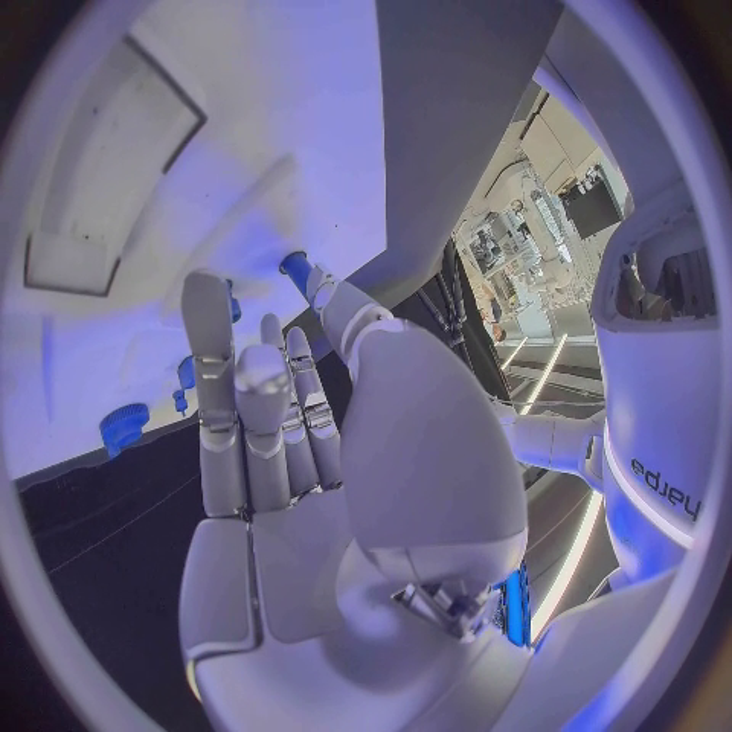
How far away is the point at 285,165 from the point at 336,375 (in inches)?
24.52

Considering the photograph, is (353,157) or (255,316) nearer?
(353,157)

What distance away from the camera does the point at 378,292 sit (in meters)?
0.38

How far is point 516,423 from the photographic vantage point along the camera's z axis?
1.180 ft

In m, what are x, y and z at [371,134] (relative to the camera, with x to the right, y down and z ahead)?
(0.007, -0.099, 0.084)

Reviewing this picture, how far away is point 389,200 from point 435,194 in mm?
67

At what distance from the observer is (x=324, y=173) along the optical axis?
0.09m

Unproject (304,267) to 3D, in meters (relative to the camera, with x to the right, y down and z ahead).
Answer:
(-0.035, -0.050, 0.124)

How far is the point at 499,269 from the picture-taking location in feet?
8.64

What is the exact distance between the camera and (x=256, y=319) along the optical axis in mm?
179

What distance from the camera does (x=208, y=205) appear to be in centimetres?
6.5

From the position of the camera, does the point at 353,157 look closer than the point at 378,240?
Yes

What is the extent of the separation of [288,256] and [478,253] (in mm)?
3434

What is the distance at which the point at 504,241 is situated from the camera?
2.54 meters

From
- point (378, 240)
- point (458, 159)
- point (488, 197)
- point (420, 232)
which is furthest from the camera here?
point (488, 197)

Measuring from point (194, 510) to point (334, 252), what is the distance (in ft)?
3.03

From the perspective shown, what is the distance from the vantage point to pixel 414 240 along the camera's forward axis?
0.25 m

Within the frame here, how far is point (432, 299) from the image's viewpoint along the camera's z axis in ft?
2.20

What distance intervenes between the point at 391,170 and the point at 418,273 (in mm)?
350

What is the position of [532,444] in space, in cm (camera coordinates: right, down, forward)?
(35.8, 13.0, 32.1)

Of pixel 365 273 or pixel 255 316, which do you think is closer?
pixel 255 316

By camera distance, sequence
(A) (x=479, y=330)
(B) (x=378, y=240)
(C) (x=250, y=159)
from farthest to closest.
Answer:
(A) (x=479, y=330) → (B) (x=378, y=240) → (C) (x=250, y=159)

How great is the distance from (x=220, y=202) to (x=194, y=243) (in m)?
0.02
